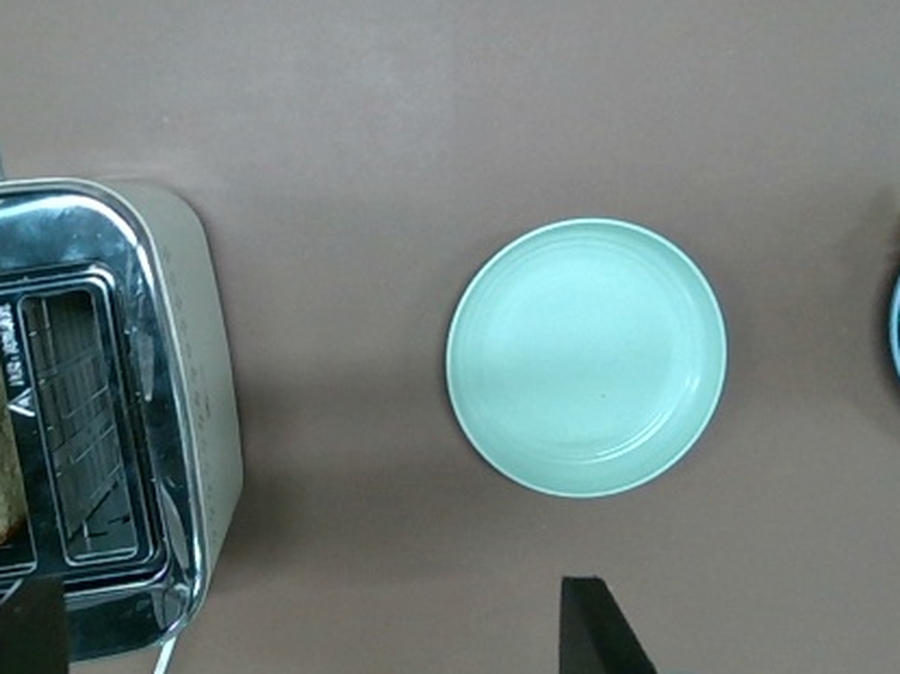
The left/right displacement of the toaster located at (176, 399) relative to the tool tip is 8.6 cm to the left.
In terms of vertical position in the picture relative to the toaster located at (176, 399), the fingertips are further down.
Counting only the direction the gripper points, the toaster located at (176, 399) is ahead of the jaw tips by 25.5 cm.
